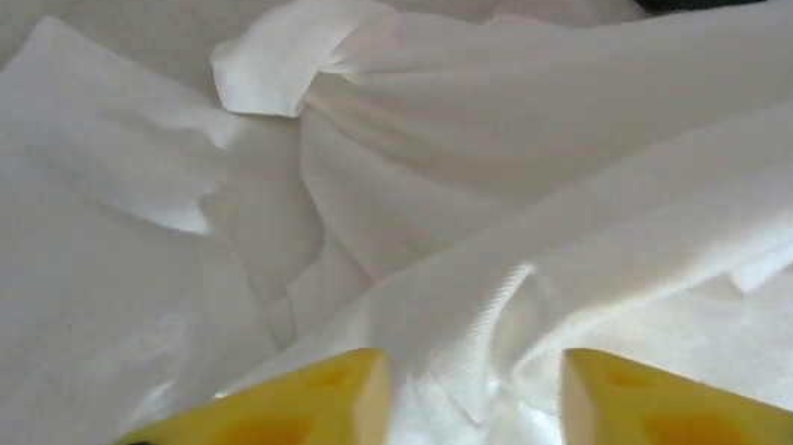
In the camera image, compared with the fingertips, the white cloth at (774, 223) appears higher.
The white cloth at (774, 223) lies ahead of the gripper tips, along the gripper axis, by 3.0 centimeters.
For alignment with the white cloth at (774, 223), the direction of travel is right.
